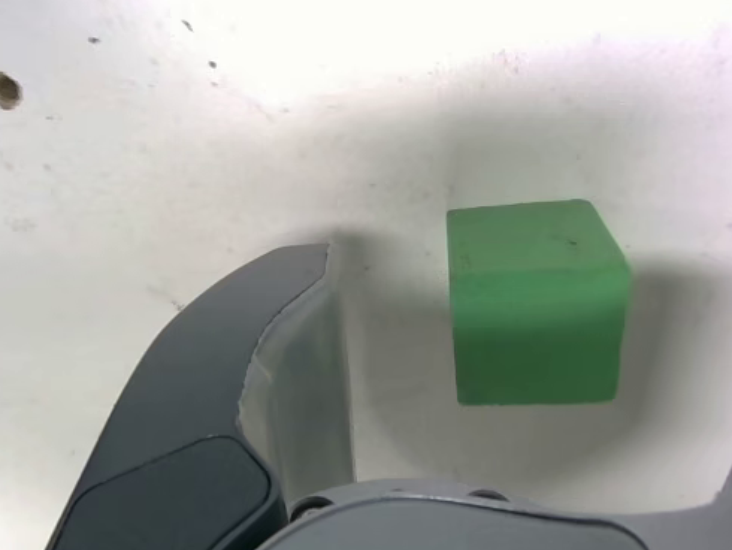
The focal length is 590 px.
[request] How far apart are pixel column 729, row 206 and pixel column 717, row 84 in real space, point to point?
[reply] About 3.4 cm.
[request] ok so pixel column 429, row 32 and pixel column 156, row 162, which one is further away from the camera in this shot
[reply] Pixel column 156, row 162.
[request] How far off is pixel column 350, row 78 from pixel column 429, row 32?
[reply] About 2.3 cm.
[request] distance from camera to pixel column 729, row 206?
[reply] About 16.3 cm.
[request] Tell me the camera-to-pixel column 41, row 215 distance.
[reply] About 18.6 cm.
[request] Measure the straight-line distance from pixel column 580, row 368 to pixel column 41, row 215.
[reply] About 17.0 cm.
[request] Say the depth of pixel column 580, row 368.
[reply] About 14.4 cm.
